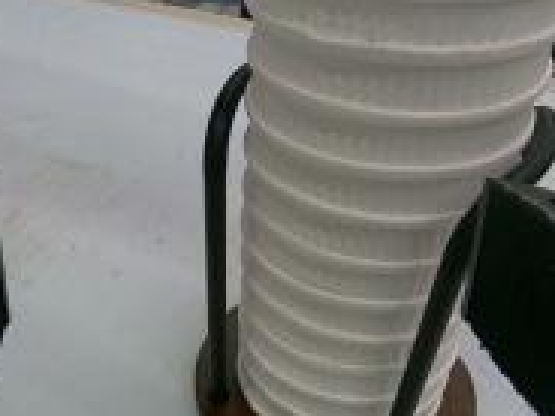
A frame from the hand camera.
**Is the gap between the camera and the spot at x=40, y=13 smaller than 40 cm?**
no

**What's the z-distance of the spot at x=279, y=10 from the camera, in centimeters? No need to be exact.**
approx. 16 cm

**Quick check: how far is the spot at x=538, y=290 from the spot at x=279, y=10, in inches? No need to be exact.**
approx. 4 in

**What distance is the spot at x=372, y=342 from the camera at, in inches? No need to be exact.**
approx. 8 in

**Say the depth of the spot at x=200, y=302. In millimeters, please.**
approx. 300 mm

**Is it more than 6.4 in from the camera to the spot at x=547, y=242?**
no

